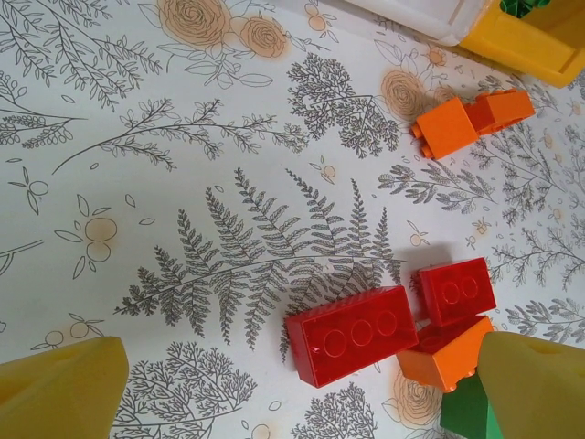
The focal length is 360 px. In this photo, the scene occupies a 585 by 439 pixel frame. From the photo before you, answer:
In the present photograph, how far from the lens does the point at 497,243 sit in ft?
0.860

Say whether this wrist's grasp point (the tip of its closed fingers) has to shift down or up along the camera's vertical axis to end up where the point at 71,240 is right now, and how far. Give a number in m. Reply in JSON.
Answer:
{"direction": "up", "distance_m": 0.026}

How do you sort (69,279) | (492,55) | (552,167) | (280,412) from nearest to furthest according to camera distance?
(69,279) < (280,412) < (492,55) < (552,167)

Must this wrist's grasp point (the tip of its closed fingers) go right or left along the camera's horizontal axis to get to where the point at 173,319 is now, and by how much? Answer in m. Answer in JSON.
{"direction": "left", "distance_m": 0.058}

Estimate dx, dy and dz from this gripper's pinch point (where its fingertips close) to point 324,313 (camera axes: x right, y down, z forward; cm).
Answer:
(1.2, 1.0, 7.6)

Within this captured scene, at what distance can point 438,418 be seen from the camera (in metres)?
0.212

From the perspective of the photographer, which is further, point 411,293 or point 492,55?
point 492,55

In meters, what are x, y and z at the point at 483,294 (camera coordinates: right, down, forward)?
(0.115, 0.045, 0.215)

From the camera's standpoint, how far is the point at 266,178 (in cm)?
19.7

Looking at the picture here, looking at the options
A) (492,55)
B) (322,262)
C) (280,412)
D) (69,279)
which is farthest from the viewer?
(492,55)

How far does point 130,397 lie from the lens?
0.492 feet

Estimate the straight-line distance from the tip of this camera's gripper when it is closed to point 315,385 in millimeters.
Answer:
79

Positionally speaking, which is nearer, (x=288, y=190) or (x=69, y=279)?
(x=69, y=279)

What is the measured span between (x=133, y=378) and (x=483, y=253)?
23.4 centimetres

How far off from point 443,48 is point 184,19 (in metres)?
0.201

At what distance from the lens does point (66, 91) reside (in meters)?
0.164

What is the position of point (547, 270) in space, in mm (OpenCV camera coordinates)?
(200, 40, 280)

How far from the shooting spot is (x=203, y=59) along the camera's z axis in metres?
0.195

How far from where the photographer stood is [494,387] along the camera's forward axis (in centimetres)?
8.8

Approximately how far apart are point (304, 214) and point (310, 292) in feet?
0.142

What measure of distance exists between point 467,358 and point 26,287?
0.213 meters

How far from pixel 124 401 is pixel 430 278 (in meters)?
0.164

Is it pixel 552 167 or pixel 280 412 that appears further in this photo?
pixel 552 167

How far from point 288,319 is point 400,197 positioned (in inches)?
4.38

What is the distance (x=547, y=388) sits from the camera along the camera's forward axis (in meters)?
0.070

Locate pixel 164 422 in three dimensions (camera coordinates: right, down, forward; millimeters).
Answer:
(-58, 89, 154)

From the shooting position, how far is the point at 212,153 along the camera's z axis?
187mm
